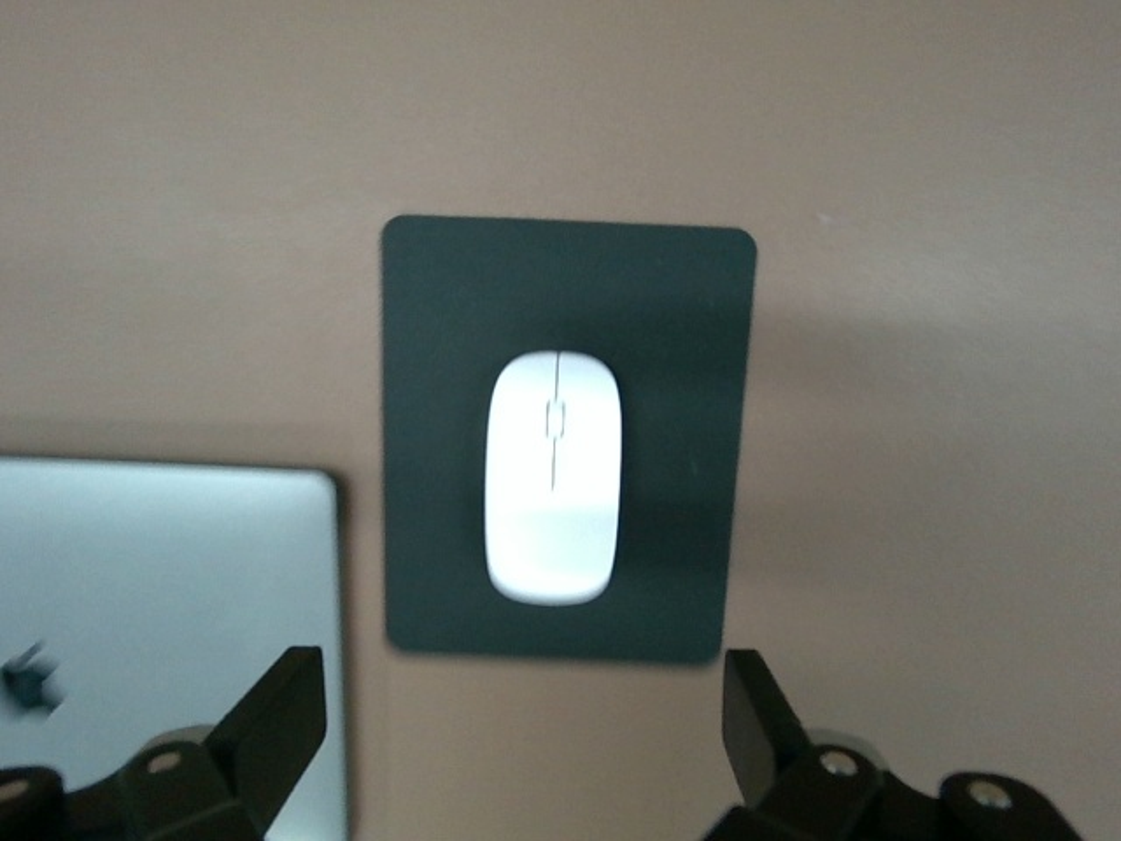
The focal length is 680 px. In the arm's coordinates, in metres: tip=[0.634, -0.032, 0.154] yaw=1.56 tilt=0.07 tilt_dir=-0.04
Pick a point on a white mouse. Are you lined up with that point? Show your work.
White mouse: at (554, 475)
Spot straight below the gripper: (543, 522)
Error right in the picture ≈ 0.006 m
Error up in the picture ≈ 0.021 m
Picture right, in the arm's axes = (cos(yaw), sin(yaw)) = (cos(1.56), sin(1.56)) = (0.011, 1.000)
Picture up, in the arm's axes = (-sin(yaw), cos(yaw)) = (-1.000, 0.011)
Move = error right × picture right + error up × picture up = 0.006 × (0.011, 1.000) + 0.021 × (-1.000, 0.011) = (-0.021, 0.006) m
New position = tip + move = (0.634, -0.032) + (-0.021, 0.006) = (0.613, -0.026) m
Distance to move = √((-0.021)² + 0.006²) = 0.022 m
Lined up (within 0.02 m)? 0.022 ≥ 0.02, so no
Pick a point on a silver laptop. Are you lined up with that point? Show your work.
Silver laptop: at (160, 563)
Spot straight below the gripper: (543, 522)
Error right in the picture ≈ -0.178 m
Error up in the picture ≈ -0.021 m
Picture right, in the arm's axes = (cos(yaw), sin(yaw)) = (cos(1.56), sin(1.56)) = (0.011, 1.000)
Picture up, in the arm's axes = (-sin(yaw), cos(yaw)) = (-1.000, 0.011)
Move = error right × picture right + error up × picture up = -0.178 × (0.011, 1.000) + (-0.021) × (-1.000, 0.011) = (0.019, -0.178) m
New position = tip + move = (0.634, -0.032) + (0.019, -0.178) = (0.653, -0.210) m
Distance to move = √(0.019² + (-0.178)²) = 0.179 m
Lined up (within 0.02 m)? 0.179 ≥ 0.02, so no
